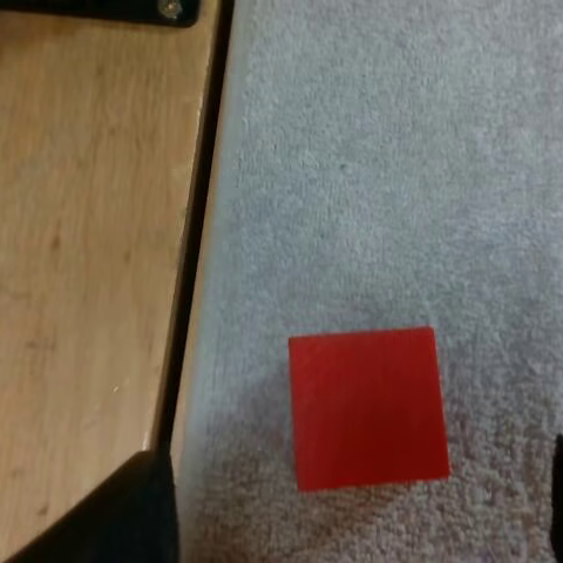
[request] Determine the physical width of the red cube. In cm, please. Format: JSON
[reply] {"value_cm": 3.9}
[request] Which sits further from the lens, the bare wooden table strip or the red cube? Format: JSON
[reply] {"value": "bare wooden table strip"}
